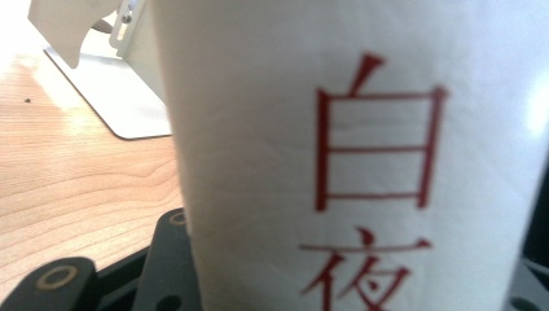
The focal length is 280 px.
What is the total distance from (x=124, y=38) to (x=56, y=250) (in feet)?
0.835

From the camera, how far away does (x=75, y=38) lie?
23.5 cm

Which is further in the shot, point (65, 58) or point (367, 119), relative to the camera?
point (65, 58)

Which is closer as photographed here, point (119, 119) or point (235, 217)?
point (235, 217)

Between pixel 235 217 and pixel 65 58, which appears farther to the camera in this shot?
pixel 65 58

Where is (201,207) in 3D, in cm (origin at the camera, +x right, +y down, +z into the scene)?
(-1.4, 1.0, 5.5)

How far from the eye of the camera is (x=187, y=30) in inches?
1.70

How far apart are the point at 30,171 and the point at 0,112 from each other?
56 mm

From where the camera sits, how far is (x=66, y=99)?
0.239 m

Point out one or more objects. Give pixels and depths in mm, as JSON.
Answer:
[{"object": "cover", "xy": [350, 156], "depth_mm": 47}]

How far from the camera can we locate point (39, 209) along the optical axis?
16.3 cm

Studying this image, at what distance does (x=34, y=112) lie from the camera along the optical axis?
208mm

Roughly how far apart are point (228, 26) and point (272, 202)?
0.030m

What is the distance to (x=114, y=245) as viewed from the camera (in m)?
0.175

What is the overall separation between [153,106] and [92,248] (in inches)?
7.12

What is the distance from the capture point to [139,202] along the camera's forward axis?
210mm

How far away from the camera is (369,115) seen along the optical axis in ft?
0.147

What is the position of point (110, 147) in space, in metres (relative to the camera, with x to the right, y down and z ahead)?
(-0.135, -0.007, 0.231)
